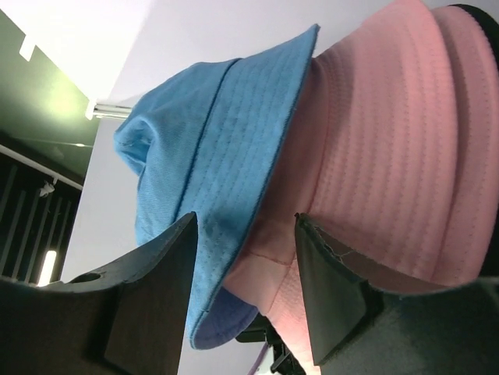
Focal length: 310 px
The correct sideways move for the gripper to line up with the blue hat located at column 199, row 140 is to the left.
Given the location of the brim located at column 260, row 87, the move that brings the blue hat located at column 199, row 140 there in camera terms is 3 centimetres right, 3 centimetres up and 1 centimetre back.
